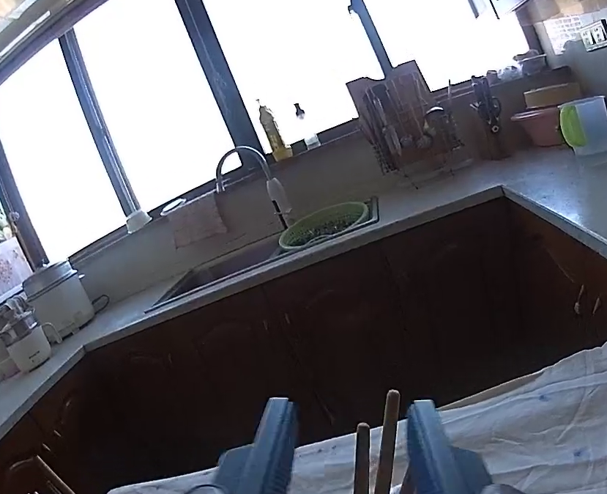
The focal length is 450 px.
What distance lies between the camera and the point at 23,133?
6.732 ft

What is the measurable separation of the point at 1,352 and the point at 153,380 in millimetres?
768

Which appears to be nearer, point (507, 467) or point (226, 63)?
point (507, 467)

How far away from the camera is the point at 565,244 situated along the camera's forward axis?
745mm

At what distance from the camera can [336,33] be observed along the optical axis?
1749mm

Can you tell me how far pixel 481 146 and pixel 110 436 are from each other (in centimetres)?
162.2

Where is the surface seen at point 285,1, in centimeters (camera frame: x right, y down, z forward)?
(-9.6, -106.4, 174.6)

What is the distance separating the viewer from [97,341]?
141.0 cm

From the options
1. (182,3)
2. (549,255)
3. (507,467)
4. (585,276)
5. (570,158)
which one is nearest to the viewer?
(507,467)

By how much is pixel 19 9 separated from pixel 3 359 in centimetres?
163.9

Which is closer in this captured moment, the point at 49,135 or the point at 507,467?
the point at 507,467

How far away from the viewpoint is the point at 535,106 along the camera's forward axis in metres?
1.357

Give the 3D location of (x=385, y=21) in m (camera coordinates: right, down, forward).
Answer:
(0.320, -0.954, 1.709)

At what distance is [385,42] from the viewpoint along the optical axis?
173.1 centimetres

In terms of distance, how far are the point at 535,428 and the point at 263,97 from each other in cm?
174.6

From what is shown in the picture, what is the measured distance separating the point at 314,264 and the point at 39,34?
194.2 centimetres

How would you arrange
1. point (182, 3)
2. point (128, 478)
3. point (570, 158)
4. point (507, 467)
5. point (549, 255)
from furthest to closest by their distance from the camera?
point (182, 3), point (128, 478), point (570, 158), point (549, 255), point (507, 467)

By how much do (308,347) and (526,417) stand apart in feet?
3.139

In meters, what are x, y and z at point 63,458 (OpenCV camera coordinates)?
(-0.750, 0.612, 1.123)

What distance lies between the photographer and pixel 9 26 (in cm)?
175.3

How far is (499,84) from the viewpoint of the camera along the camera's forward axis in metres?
1.489

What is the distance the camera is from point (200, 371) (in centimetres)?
137.6

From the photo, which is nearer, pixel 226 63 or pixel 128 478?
pixel 128 478
